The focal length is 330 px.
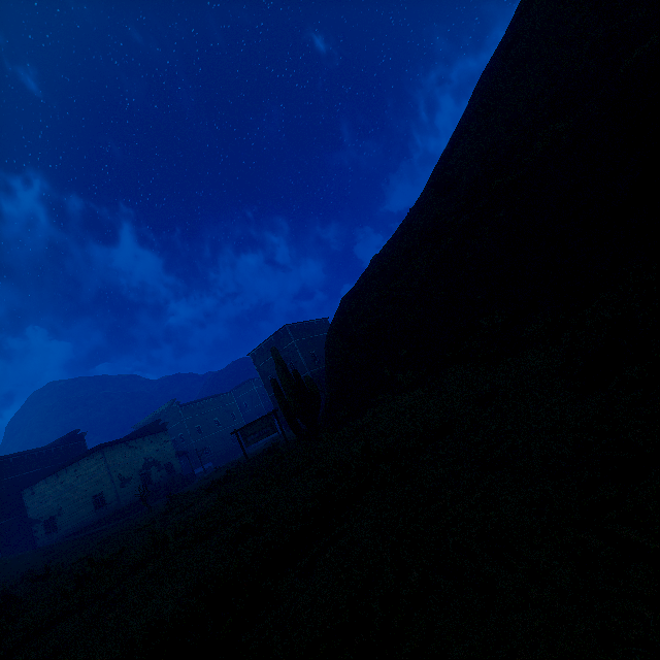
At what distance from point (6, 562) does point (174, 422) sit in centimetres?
3527

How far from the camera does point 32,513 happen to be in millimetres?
33219

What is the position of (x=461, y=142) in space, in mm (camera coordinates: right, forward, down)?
(5547, 13922, -7896)

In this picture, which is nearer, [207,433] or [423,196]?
[423,196]

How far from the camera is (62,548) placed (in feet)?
69.1

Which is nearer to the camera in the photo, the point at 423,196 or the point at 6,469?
the point at 423,196

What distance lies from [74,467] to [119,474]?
4.43m

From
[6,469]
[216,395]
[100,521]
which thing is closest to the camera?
[100,521]

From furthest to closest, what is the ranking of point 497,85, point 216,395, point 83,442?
point 216,395
point 83,442
point 497,85

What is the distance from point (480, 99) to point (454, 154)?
84.6 inches

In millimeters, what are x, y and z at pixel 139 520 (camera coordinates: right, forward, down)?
(-11126, 19297, 11126)

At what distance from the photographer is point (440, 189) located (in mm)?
14273

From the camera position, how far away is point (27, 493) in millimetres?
33594

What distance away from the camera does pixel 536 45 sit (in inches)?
453

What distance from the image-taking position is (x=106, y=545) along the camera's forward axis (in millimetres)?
14602

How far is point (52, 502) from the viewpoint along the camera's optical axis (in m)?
33.0

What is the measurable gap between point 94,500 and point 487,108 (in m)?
43.5

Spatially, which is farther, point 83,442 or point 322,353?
point 83,442

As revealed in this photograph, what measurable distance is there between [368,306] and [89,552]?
17283mm

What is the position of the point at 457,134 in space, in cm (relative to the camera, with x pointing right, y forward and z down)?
(547, 1416, -839)

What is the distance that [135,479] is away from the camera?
34688mm

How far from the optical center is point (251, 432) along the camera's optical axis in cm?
2114

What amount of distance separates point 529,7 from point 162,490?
149 ft
